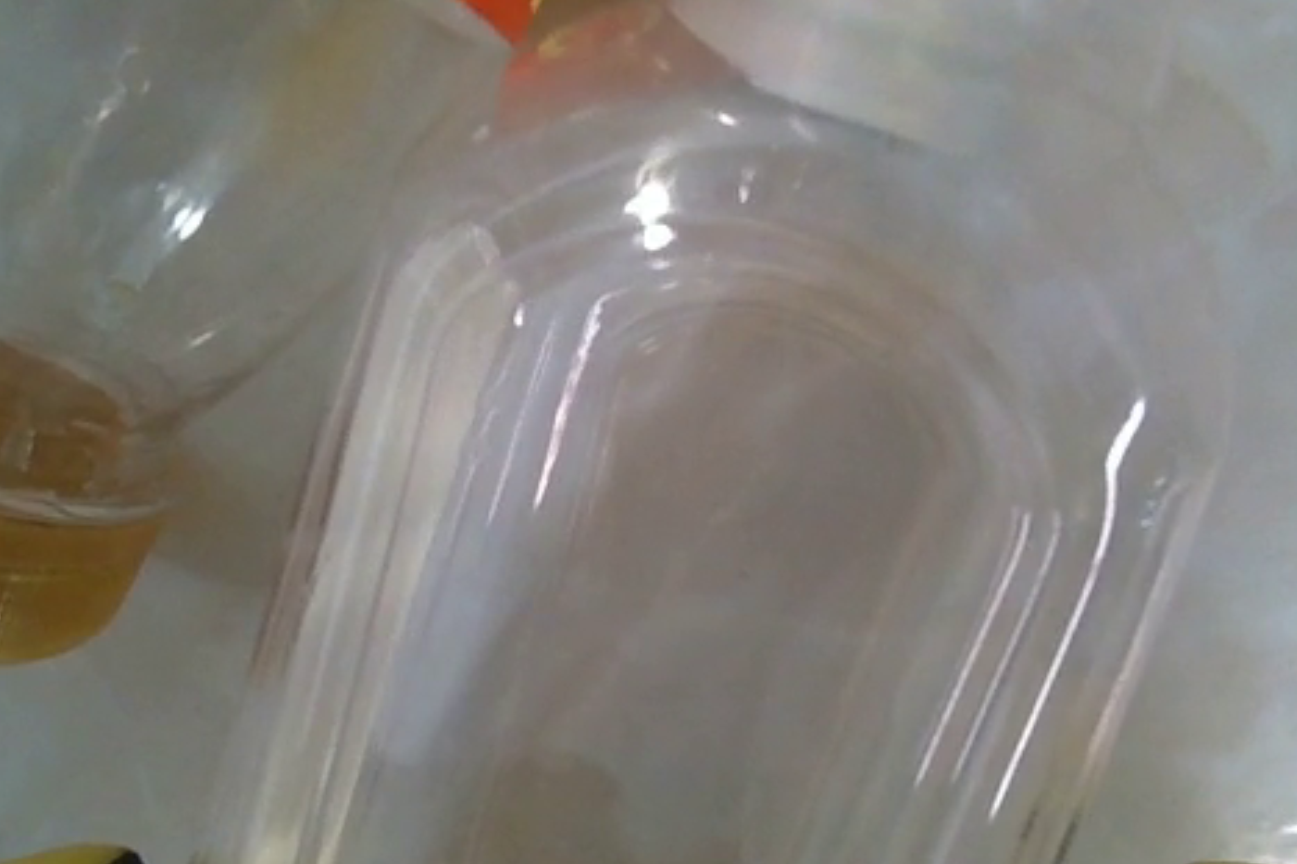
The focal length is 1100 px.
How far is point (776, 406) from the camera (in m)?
0.118
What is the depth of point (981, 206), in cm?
11.3
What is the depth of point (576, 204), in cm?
11.9
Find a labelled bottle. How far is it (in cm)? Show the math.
Location: (762, 482)
Edges: (339, 400), (1141, 647)
Span in the image = √((1141 - 339)² + (647 - 400)²) = 839 px
Physical span ≈ 9.1 cm
Depth = focal length · physical span / span in the image = 1100 · 9.1 / 839 = 11.9 cm
